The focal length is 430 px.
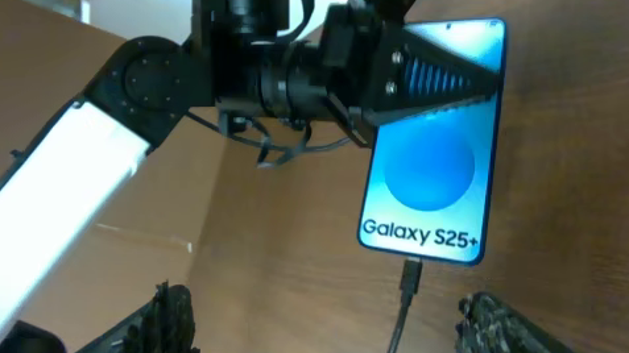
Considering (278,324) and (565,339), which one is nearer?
(565,339)

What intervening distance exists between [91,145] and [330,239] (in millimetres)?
289

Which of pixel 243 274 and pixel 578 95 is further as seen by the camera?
pixel 243 274

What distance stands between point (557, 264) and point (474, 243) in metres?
0.07

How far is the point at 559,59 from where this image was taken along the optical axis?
11.45 inches

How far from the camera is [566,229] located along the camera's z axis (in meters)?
0.26

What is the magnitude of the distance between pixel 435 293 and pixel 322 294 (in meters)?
0.17

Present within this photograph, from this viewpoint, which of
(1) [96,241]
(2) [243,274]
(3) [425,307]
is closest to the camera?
(3) [425,307]

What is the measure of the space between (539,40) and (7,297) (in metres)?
0.41

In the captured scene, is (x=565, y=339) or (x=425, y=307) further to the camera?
(x=425, y=307)

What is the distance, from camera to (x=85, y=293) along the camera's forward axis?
0.92 m

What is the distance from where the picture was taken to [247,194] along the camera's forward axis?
80.6 centimetres

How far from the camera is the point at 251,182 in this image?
31.64 inches

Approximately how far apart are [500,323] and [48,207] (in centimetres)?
28.7

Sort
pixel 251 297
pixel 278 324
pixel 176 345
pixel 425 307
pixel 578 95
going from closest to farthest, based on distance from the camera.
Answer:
pixel 176 345 < pixel 578 95 < pixel 425 307 < pixel 278 324 < pixel 251 297

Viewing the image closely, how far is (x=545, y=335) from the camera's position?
72 millimetres

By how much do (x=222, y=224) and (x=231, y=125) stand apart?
58.1 cm

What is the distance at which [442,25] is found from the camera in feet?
0.91

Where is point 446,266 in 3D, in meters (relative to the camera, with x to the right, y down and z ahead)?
(0.103, 0.070, 0.334)

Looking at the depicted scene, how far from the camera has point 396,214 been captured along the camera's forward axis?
10.18 inches

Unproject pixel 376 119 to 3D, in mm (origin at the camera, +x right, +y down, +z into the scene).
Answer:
(40, -37, 268)

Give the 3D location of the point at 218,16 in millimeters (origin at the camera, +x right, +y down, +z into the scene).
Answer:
(-68, -114, 300)

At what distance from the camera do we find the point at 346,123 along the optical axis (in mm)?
285
